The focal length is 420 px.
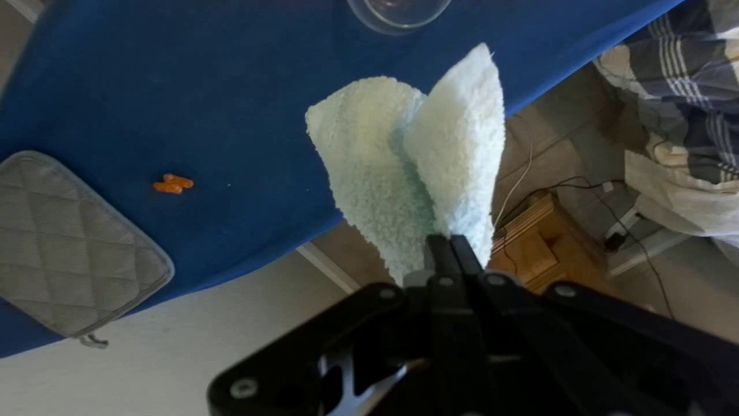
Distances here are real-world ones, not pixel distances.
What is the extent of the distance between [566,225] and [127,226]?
1.42 meters

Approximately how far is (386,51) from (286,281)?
3.654ft

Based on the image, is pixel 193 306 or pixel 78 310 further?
pixel 193 306

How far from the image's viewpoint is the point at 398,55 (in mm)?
422

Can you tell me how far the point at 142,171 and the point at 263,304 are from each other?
0.85 m

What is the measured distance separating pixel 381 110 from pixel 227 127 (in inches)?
12.35

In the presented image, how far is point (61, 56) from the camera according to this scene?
403 millimetres

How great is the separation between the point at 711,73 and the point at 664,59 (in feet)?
0.25

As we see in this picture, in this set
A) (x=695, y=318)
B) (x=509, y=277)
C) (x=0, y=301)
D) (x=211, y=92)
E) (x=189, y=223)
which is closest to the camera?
(x=509, y=277)

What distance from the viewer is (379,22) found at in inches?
12.71

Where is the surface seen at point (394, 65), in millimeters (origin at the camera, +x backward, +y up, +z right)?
(-426, 145, 22)

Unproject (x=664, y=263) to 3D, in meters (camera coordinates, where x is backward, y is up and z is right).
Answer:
(-1.621, -0.203, 1.117)

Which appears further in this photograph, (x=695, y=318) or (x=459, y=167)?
(x=695, y=318)

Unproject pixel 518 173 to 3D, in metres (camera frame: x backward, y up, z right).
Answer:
(-1.601, 0.138, 0.554)

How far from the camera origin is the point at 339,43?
41.3cm

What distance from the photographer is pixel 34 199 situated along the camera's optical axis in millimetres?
469

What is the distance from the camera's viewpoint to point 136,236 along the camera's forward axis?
499 millimetres

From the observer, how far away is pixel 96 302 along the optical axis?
1.791 ft

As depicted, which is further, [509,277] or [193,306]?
[193,306]

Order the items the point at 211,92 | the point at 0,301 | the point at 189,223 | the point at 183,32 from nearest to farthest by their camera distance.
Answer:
the point at 183,32 → the point at 211,92 → the point at 189,223 → the point at 0,301

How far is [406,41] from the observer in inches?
16.37

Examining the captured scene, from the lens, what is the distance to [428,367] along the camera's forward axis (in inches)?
3.66

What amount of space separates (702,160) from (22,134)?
1.19 m
